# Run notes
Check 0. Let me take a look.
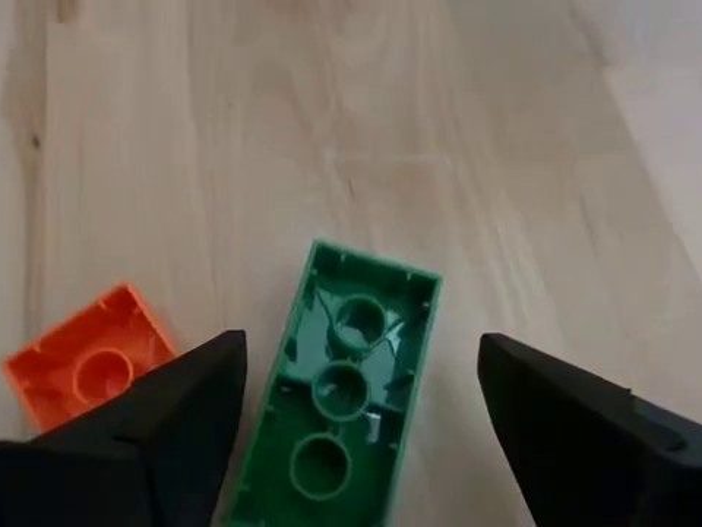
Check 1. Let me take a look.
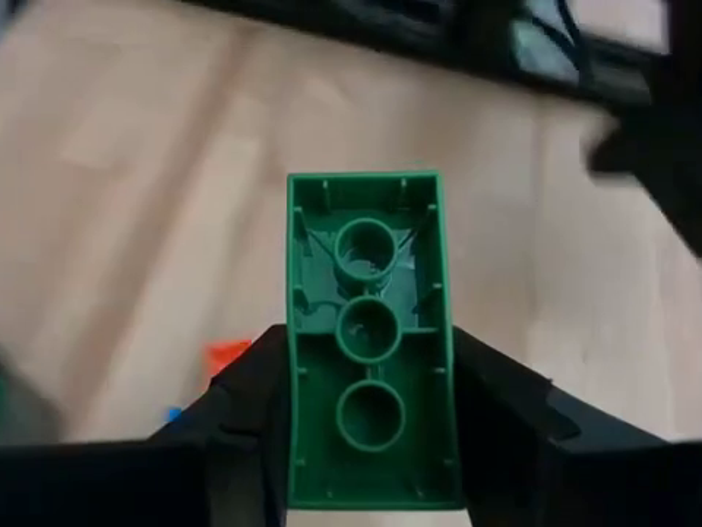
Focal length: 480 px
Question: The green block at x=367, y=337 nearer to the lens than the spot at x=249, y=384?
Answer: No.

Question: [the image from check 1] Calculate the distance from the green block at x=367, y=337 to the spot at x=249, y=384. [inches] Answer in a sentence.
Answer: From the green block at x=367, y=337 to the spot at x=249, y=384 it is 1.1 inches.

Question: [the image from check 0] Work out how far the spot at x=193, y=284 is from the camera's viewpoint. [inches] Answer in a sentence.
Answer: Looking through the camera, the spot at x=193, y=284 is about 4.9 inches away.

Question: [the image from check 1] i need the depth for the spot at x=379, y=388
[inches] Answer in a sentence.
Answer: The distance from the camera to the spot at x=379, y=388 is 3.5 inches.

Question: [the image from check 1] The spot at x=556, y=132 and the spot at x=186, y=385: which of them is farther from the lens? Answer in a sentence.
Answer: Out of the spot at x=556, y=132 and the spot at x=186, y=385, the one further from the camera is the spot at x=556, y=132.

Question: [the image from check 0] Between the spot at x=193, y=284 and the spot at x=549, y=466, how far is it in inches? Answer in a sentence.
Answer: The distance separating the spot at x=549, y=466 and the spot at x=193, y=284 is roughly 3.6 inches.

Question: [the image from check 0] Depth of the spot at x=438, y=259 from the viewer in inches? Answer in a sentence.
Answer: The scene depth at the spot at x=438, y=259 is 5.3 inches.

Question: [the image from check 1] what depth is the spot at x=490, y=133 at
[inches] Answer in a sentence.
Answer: The depth of the spot at x=490, y=133 is 14.0 inches.

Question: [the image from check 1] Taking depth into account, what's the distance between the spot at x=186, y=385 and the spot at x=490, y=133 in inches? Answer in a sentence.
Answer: The distance separating the spot at x=186, y=385 and the spot at x=490, y=133 is roughly 10.7 inches.

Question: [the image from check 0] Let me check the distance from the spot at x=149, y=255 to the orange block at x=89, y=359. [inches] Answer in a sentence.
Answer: The spot at x=149, y=255 and the orange block at x=89, y=359 sit about 1.5 inches from each other.

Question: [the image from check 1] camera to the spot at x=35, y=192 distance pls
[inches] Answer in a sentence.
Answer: The camera is separated from the spot at x=35, y=192 by 10.8 inches.

